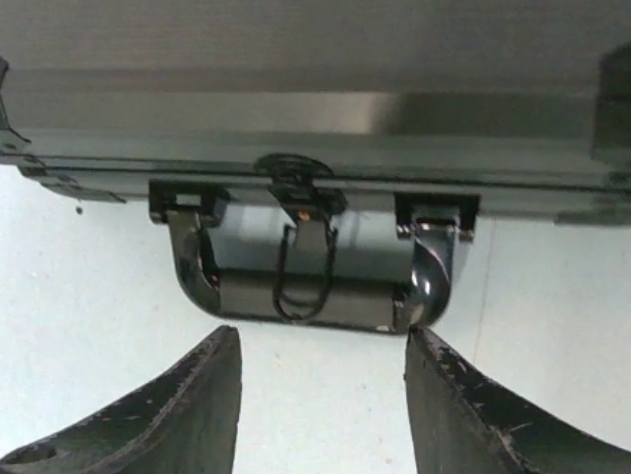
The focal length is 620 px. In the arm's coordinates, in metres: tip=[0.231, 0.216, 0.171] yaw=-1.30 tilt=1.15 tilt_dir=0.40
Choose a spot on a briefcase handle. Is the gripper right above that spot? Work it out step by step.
Briefcase handle: at (359, 304)
Spot straight below the gripper: (414, 382)
Gap right in the picture ≈ -0.020 m
Gap up in the picture ≈ 0.035 m
Picture right, in the arm's axes = (cos(yaw), sin(yaw)) = (cos(-1.30), sin(-1.30)) = (0.267, -0.964)
Picture up, in the arm's axes = (-sin(yaw), cos(yaw)) = (0.964, 0.267)
Move = gap right × picture right + gap up × picture up = -0.020 × (0.267, -0.964) + 0.035 × (0.964, 0.267) = (0.028, 0.029) m
New position = tip + move = (0.231, 0.216) + (0.028, 0.029) = (0.259, 0.245) m
Length of the move = √(0.028² + 0.029²) = 0.040 m
Lined up (within 0.02 m)? 0.040 ≥ 0.02, so no
